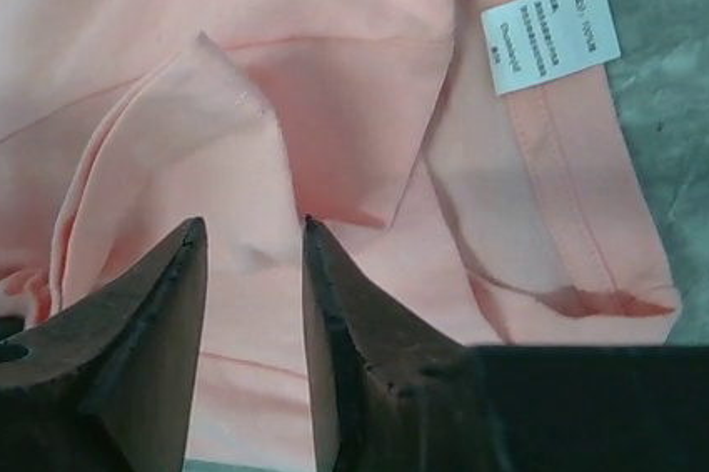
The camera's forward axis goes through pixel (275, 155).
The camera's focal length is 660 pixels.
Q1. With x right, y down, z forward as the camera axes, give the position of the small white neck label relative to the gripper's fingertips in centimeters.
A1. [8.6, -5.4, 4.1]

